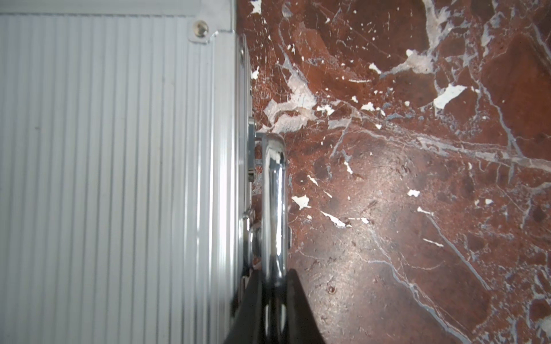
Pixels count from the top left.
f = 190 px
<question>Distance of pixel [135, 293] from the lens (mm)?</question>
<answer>76 mm</answer>
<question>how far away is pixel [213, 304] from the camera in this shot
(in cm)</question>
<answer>7.7 cm</answer>
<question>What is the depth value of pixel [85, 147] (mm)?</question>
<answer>79 mm</answer>
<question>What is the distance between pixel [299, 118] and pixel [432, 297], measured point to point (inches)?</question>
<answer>6.1 in</answer>
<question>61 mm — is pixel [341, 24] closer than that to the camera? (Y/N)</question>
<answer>N</answer>
